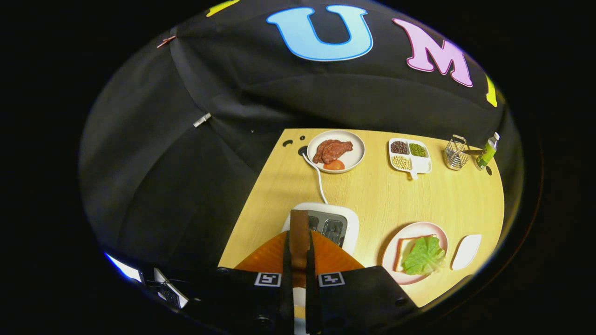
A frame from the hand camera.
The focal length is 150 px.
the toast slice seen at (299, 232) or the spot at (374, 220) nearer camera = The toast slice seen at (299, 232).
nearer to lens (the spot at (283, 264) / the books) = No books in this image.
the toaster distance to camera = 8.8 in.
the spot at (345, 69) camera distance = 14.7 in.
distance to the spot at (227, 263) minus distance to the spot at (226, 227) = -14.3 in.
